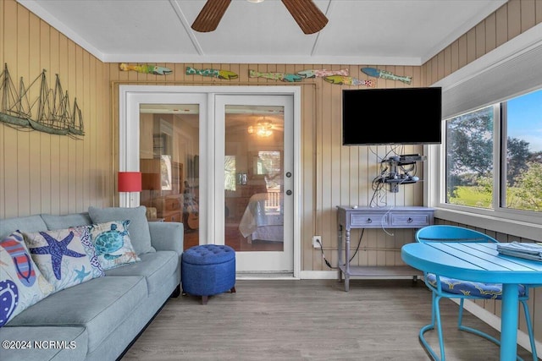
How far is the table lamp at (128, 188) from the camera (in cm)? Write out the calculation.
Opposite edges: (129, 171), (129, 207)
Real size ≈ 36.1 cm
Apparent size = 207 − 171 = 36 px
Focal length ≈ 270 px
Depth = focal length × real size / apparent size = 270 × 36.1 / 36 = 270.8 cm
